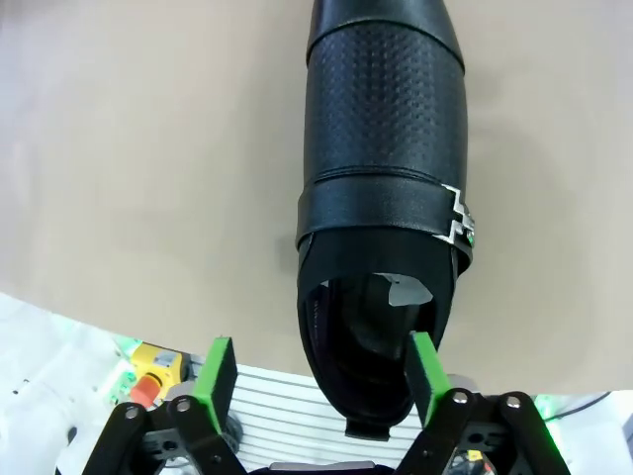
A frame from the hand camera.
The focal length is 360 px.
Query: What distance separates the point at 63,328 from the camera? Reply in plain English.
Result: I'd estimate 0.497m.
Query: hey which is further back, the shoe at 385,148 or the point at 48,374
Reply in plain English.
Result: The point at 48,374 is farther.
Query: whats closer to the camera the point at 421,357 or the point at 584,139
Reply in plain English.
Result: the point at 421,357
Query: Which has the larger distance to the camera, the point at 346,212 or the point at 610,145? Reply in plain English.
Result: The farther one is the point at 610,145.
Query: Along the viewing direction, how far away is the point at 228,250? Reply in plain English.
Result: Maybe 0.258m.
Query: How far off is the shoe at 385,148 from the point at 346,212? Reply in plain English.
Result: The distance is about 0.031m.
